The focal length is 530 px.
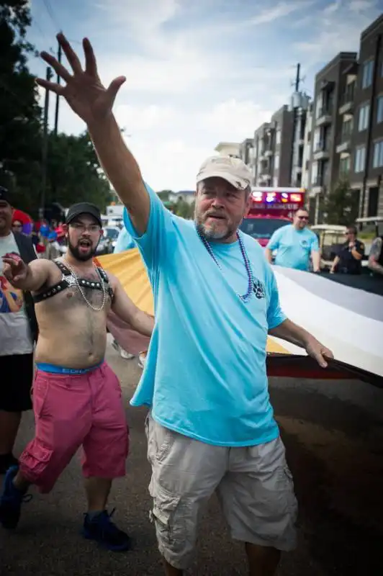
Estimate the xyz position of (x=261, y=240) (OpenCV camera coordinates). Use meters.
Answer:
(1.77, -1.21, 13.39)

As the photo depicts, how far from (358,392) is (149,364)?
4.87 m

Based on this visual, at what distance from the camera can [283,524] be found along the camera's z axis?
7.55 ft

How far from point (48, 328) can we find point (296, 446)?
267cm

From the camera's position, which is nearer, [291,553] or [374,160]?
[291,553]

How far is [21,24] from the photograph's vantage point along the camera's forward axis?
21.6 m

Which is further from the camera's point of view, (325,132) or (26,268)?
(325,132)

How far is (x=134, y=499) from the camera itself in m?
3.73

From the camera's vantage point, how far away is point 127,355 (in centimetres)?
685

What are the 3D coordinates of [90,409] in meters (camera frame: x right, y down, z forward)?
(-0.60, 0.72, 3.14)

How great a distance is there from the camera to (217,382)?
2199 mm

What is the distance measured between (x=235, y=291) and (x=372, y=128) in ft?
124

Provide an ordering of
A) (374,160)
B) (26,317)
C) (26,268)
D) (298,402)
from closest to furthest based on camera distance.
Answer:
(26,268) → (26,317) → (298,402) → (374,160)

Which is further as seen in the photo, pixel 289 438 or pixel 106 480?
pixel 289 438

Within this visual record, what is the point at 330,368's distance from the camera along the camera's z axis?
3949 mm

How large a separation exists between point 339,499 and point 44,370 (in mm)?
2334

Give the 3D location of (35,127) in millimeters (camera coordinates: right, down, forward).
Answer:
(-7662, -7909, 26125)

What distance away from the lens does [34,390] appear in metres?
3.20

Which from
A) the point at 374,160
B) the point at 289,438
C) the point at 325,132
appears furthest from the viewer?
the point at 325,132

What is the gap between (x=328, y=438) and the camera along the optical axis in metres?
5.01

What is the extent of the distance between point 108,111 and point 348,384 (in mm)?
5946

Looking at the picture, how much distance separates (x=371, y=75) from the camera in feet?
118

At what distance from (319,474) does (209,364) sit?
8.38 ft
